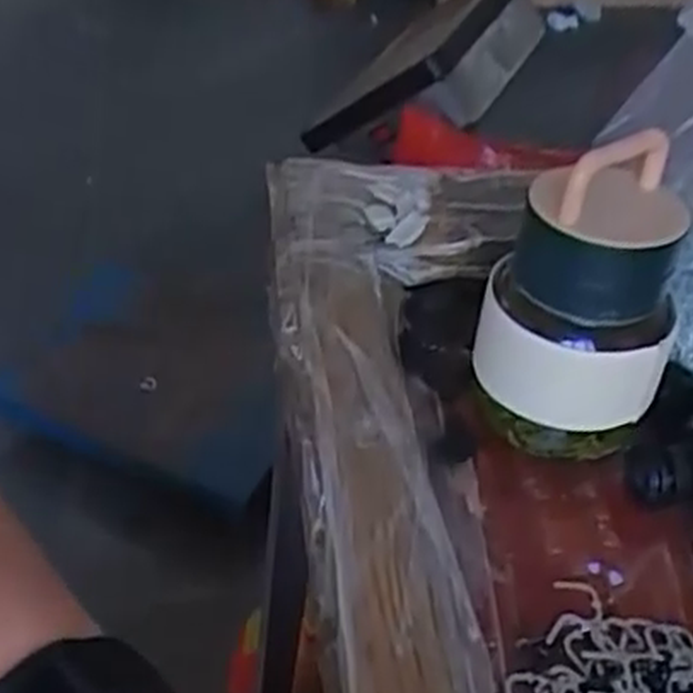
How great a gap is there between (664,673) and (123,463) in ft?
3.599

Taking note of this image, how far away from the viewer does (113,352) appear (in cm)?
150.2

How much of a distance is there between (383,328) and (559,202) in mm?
114

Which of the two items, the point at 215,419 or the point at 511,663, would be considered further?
the point at 215,419

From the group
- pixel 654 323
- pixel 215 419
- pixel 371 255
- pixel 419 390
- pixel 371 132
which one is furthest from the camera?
pixel 215 419

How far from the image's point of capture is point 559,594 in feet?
1.233

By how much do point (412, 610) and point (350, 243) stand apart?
8.95 inches

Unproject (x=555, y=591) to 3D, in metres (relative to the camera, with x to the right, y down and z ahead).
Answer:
(0.081, 0.095, 0.378)

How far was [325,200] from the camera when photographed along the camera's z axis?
54.3 cm

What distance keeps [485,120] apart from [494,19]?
0.087 meters

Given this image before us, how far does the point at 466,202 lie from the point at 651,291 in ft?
0.576

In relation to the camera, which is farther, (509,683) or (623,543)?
(623,543)

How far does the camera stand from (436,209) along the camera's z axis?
53.8 centimetres

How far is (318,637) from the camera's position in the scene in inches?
36.89

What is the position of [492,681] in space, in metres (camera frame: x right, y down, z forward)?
(0.051, 0.118, 0.343)

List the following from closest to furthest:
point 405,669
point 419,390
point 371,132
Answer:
1. point 405,669
2. point 419,390
3. point 371,132

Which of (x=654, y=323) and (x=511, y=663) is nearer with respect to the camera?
(x=511, y=663)

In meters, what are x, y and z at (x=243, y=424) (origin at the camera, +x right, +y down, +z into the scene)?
(-0.143, 0.108, 1.343)

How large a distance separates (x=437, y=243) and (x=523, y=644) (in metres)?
0.226

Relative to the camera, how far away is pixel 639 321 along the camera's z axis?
0.390 m

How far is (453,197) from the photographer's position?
547 mm

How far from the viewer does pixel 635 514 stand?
40.9 centimetres

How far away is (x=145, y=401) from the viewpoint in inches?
54.97
